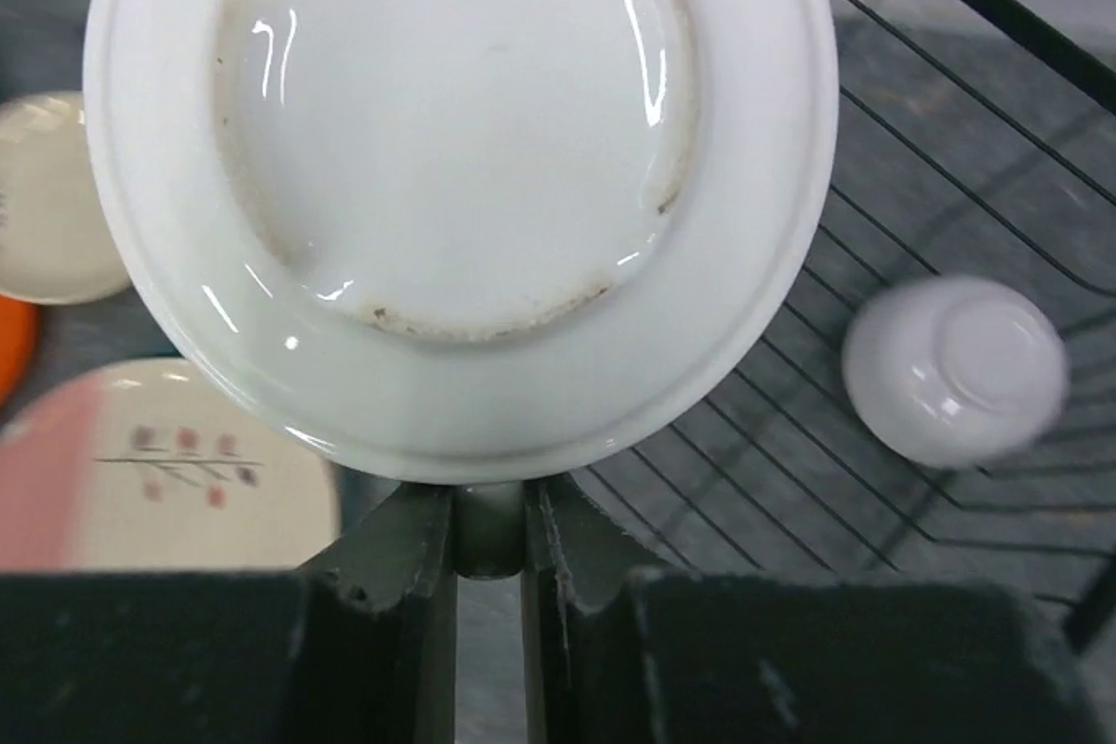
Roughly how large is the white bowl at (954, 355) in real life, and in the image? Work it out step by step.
Real size ≈ 10.1 cm
Edge pixels: (928, 279), (984, 461)
Apparent size = √((984 - 928)² + (461 - 279)²) = 190 px
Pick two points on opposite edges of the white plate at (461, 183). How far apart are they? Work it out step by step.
Real size ≈ 9.7 cm
Edge pixels: (112, 228), (813, 228)
Apparent size = 813 - 112 = 701 px
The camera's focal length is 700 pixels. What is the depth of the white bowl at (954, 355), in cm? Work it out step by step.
Depth = focal length · real size / apparent size = 700 · 10.1 / 190 = 37.2 cm
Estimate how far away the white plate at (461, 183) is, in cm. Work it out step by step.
Depth = focal length · real size / apparent size = 700 · 9.7 / 701 = 9.7 cm
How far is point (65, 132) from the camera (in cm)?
46.6
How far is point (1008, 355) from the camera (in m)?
0.36
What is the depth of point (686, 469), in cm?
42.9
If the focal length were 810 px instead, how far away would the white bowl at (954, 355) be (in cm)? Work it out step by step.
Depth = focal length · real size / apparent size = 810 · 10.1 / 190 = 43.1 cm
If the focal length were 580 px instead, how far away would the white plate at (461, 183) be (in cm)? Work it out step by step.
Depth = focal length · real size / apparent size = 580 · 9.7 / 701 = 8.0 cm
